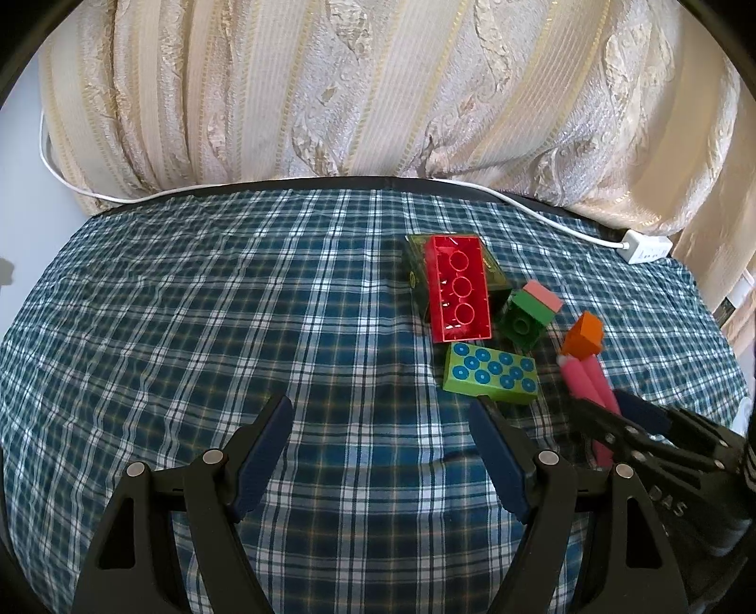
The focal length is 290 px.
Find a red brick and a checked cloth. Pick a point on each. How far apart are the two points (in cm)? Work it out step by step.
Red brick: pixel (459, 288), depth ~ 16.8 cm
Checked cloth: pixel (189, 331), depth ~ 18.7 cm
Difference across the image ~ 19.3 cm
Depth difference = 18.7 - 16.8 = 1.9 cm
Total distance = sqrt(difference across the image**2 + depth difference**2) = sqrt(19.3**2 + 1.9**2) = 19.4 cm
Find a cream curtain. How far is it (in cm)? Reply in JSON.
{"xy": [378, 95], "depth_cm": 27.6}
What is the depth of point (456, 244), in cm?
16.9
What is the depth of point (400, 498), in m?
0.127
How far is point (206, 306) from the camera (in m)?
0.204
